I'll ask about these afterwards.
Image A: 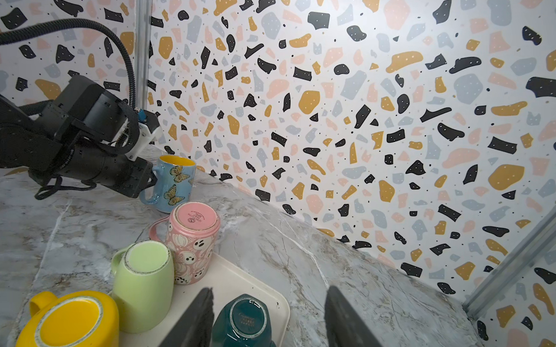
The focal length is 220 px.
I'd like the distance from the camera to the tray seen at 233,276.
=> 43.6 centimetres
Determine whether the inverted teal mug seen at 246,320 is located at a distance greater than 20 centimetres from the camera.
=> yes
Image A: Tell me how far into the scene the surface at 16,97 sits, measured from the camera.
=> 48.5 centimetres
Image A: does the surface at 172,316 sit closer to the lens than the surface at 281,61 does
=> yes
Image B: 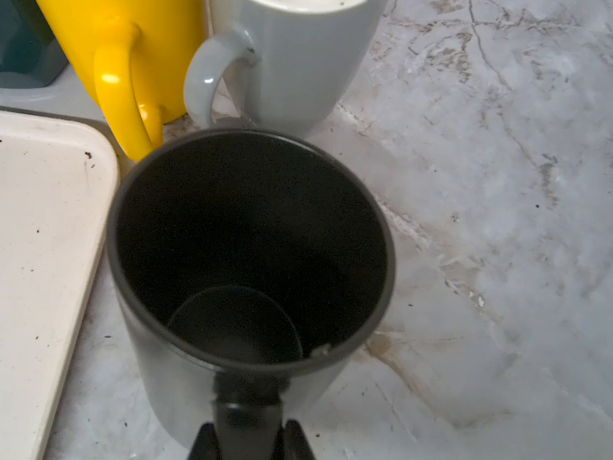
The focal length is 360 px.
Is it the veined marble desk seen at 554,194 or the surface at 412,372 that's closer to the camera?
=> the surface at 412,372
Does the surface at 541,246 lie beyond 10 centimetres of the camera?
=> yes
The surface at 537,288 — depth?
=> 22.8 centimetres
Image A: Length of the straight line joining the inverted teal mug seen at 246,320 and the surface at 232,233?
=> 29.6 centimetres
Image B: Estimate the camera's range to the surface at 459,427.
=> 19.5 centimetres
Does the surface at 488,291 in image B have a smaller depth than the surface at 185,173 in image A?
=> yes
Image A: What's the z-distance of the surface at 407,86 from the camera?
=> 55.0 centimetres
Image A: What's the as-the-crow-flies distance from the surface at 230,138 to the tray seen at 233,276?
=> 43.3 centimetres
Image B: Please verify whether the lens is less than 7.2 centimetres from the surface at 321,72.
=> no
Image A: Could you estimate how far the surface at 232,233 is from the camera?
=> 54.5 centimetres
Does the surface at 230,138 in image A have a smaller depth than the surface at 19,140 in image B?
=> no
